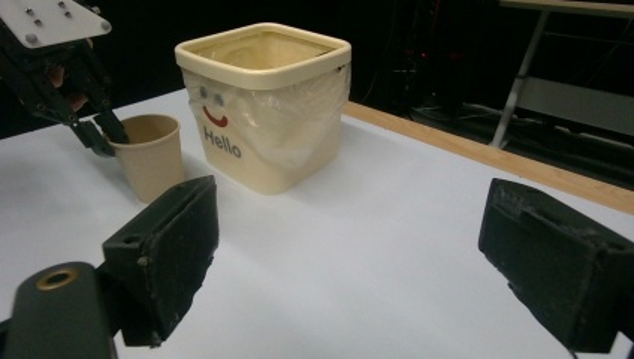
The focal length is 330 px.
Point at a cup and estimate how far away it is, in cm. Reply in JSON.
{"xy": [148, 157], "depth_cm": 32.5}
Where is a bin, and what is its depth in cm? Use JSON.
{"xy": [274, 129], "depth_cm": 32.8}
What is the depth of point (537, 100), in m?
1.513
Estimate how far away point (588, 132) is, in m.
1.764
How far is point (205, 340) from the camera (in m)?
0.239
